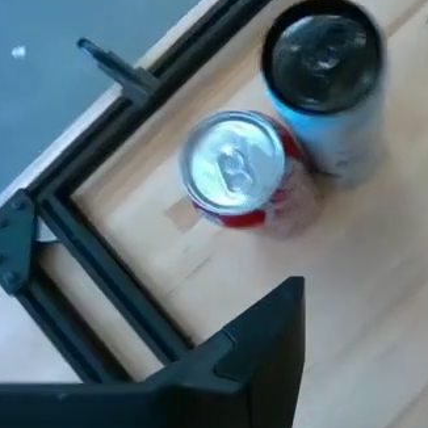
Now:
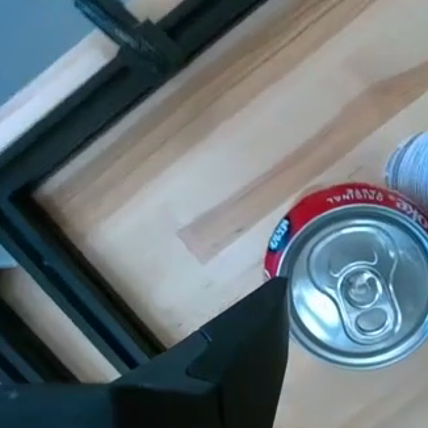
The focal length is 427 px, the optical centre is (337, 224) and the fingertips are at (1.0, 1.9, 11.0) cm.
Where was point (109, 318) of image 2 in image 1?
[119, 278]
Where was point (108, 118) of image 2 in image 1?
[116, 136]
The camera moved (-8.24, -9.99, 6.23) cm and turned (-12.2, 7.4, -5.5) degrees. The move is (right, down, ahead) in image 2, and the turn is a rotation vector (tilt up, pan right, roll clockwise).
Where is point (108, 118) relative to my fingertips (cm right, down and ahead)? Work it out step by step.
Match in image 1: (116, 136)
Lens distortion: small
With the camera's turn undone = (116, 136) rotated by (12.2, -7.4, 5.5) degrees = (35, -5)
Parallax in y = -5 − 118 = -123 px
Pixels from centre = -5 − 224 = -229 px
Depth = (focal length × move down − pixels from centre × move ahead) / parallax = (427 × (-9.99) − (-229) × 6.23) / (-123) = (-4265.73 − (-1426.67)) / (-123) = -2839.06 / (-123) = 23.1 cm
Right of the camera ≈ -12.6 cm
Down from the camera ≈ -5.8 cm
Offset = (right, down, depth) − fingertips = (-12.6, -5.8, 23.1) − (1.0, 1.9, 11.0) = (-13.6, -7.7, 12.1) cm
Would closing now pinch that exact spot? no
